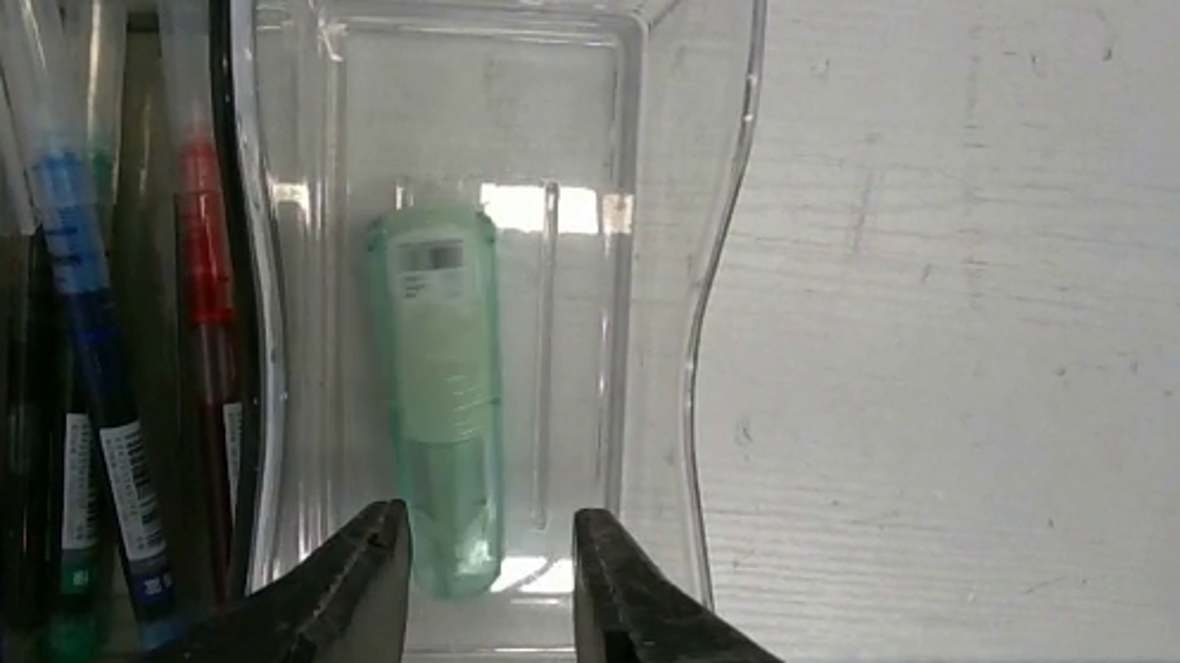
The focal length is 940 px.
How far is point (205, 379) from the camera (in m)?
0.197
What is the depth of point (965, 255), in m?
0.217
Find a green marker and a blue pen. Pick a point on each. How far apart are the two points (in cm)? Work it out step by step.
Green marker: at (430, 253), depth ≈ 19.6 cm
Blue pen: at (13, 15), depth ≈ 16.5 cm
Gap across the image ≈ 8.1 cm
Depth gap = 19.6 − 16.5 = 3.1 cm
Distance = √(gap across the image² + depth gap²) = √(8.1² + 3.1²) = 8.7 cm
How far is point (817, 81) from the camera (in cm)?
20.8
